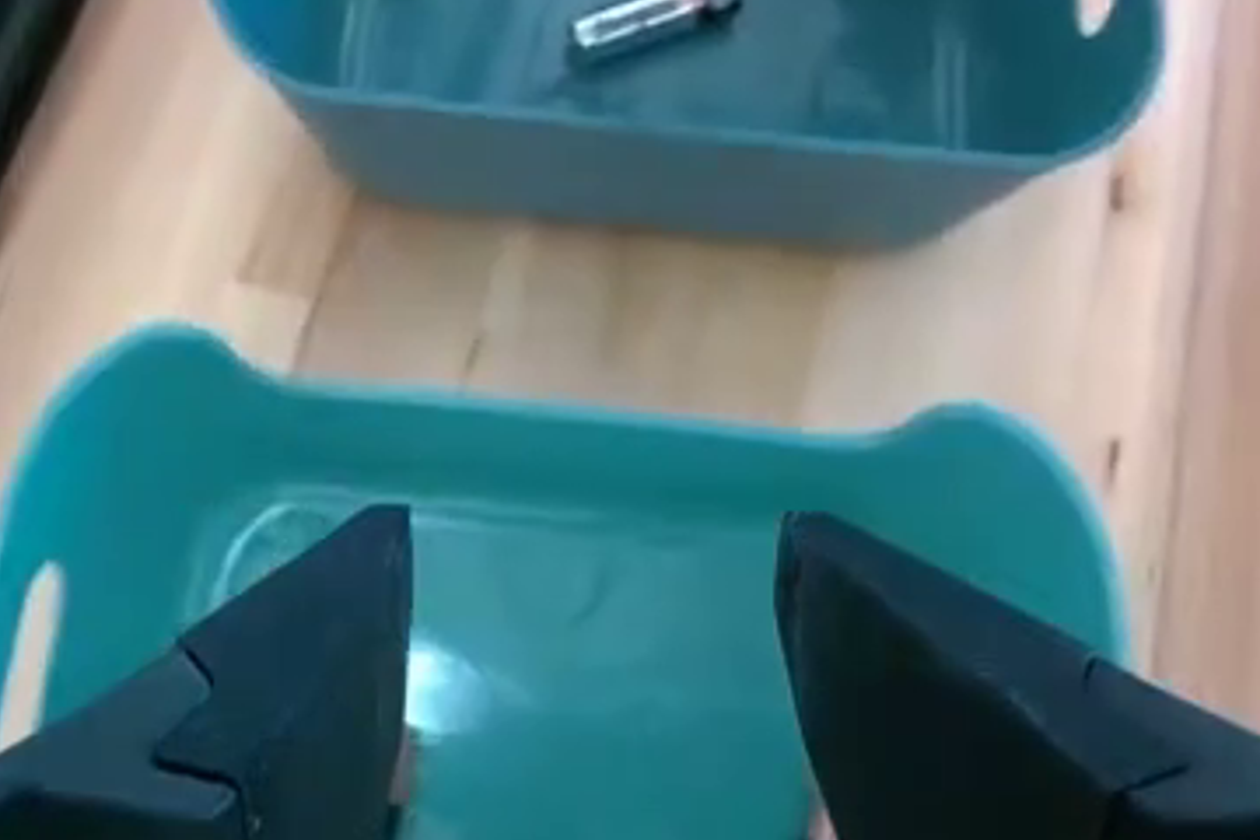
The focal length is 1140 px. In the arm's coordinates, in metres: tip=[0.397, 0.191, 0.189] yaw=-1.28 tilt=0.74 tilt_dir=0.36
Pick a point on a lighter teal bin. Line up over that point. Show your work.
Lighter teal bin: pixel (607, 810)
Where the gripper would land: (598, 727)
Error right in the picture ≈ 0.001 m
Error up in the picture ≈ -0.019 m
Picture right, in the arm's axes = (cos(yaw), sin(yaw)) = (cos(-1.28), sin(-1.28)) = (0.287, -0.958)
Picture up, in the arm's axes = (-sin(yaw), cos(yaw)) = (0.958, 0.287)
Move = error right · picture right + error up · picture up = 0.001 · (0.287, -0.958) + (-0.019) · (0.958, 0.287) = (-0.018, -0.006) m
Target = tip + move = (0.397, 0.191) + (-0.018, -0.006) = (0.379, 0.185) m
Distance to move = √((-0.018)² + (-0.006)²) = 0.019 m
Lined up already (within 0.02 m)? 0.019 < 0.02, so yes
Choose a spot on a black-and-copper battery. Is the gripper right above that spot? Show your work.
Black-and-copper battery: pixel (684, 8)
Where the gripper would land: (598, 727)
Error right in the picture ≈ 0.030 m
Error up in the picture ≈ 0.189 m
Picture right, in the arm's axes = (cos(yaw), sin(yaw)) = (cos(-1.28), sin(-1.28)) = (0.287, -0.958)
Picture up, in the arm's axes = (-sin(yaw), cos(yaw)) = (0.958, 0.287)
Move = error right · picture right + error up · picture up = 0.030 · (0.287, -0.958) + 0.189 · (0.958, 0.287) = (0.190, 0.026) m
Target = tip + move = (0.397, 0.191) + (0.190, 0.026) = (0.587, 0.217) m
Distance to move = √(0.190² + 0.026²) = 0.192 m
Lined up (within 0.02 m)? 0.192 ≥ 0.02, so no
